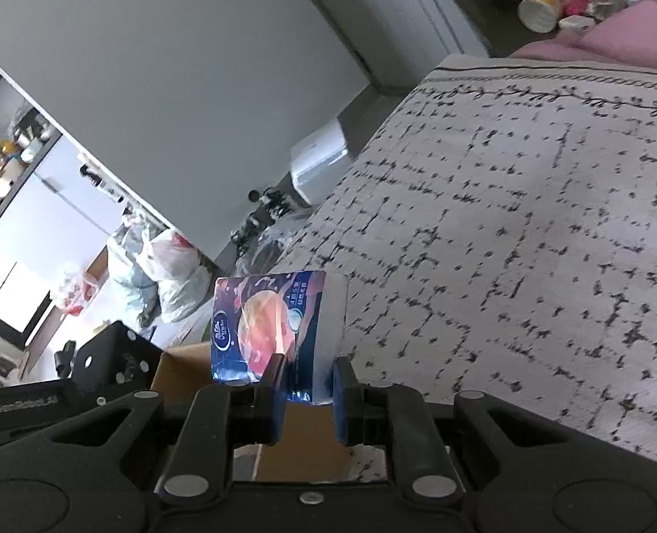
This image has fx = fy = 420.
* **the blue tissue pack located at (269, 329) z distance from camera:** 15 cm
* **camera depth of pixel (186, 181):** 129 cm
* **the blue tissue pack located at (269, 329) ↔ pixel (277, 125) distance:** 136 cm
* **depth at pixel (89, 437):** 7 cm
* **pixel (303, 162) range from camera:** 131 cm
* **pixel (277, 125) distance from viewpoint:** 140 cm
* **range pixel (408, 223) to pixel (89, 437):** 36 cm
